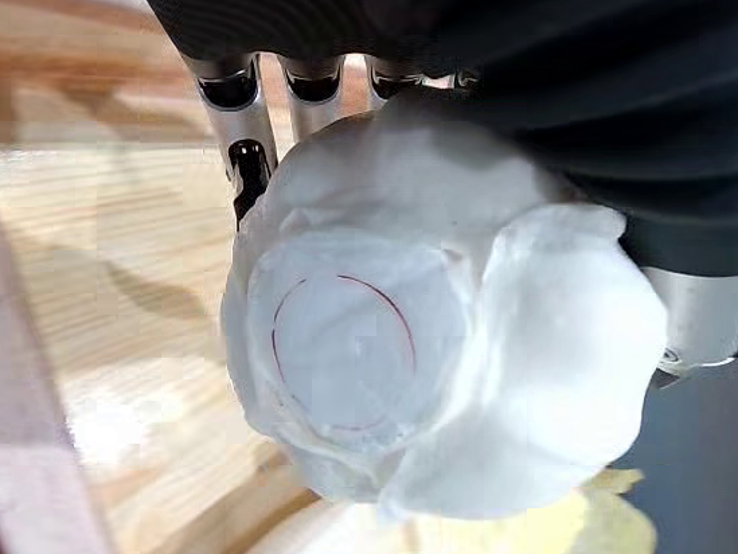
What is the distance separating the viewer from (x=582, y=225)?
0.064 m

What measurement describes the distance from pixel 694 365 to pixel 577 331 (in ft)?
0.117

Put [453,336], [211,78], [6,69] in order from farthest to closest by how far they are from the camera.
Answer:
[6,69] → [211,78] → [453,336]

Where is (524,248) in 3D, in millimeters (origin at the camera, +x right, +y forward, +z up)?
(25, 65, 5)

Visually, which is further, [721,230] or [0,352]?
[0,352]

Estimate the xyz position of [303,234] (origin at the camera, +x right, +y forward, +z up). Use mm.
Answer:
(-11, 71, 7)

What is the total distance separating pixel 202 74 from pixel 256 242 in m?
0.051

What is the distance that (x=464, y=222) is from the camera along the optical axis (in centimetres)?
6.5

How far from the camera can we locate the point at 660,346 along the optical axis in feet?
0.227

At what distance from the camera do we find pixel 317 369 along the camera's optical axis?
0.071 m

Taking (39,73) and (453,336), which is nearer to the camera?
(453,336)

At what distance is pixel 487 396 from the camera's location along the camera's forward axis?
0.067m

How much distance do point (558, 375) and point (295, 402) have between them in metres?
0.045

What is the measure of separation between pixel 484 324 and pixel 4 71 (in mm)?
199

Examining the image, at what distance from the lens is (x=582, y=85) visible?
0.050 meters

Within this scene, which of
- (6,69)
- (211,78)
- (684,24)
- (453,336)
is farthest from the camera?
(6,69)

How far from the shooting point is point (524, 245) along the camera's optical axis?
64 mm

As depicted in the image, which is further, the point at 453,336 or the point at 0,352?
the point at 0,352

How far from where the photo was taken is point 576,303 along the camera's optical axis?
0.204 feet

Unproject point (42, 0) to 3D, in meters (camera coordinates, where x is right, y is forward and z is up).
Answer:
(-0.110, 0.136, 0.093)

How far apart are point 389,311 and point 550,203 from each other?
0.100ft

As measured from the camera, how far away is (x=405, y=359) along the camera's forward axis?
6.5 centimetres
